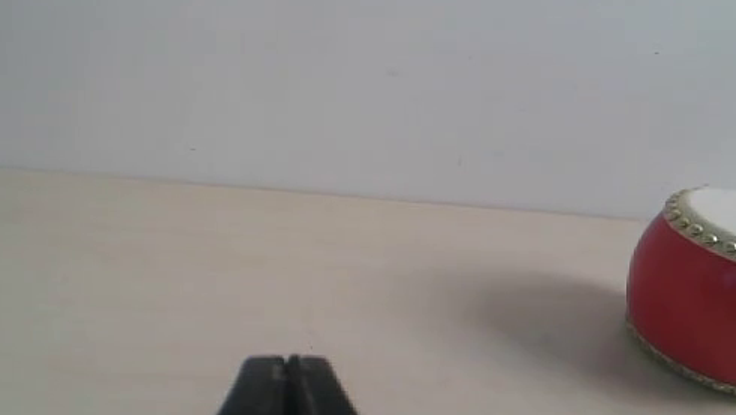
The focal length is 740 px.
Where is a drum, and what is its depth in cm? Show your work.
Location: (708, 290)
Opposite edges: (697, 188), (697, 379)
Span in the image = 379 - 188 = 191 px
Physical span ~ 13.1 cm
Depth = focal length * physical span / span in the image = 740 * 13.1 / 191 = 50.8 cm
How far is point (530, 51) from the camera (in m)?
0.661
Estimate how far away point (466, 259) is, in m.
0.621
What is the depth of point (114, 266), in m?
0.553
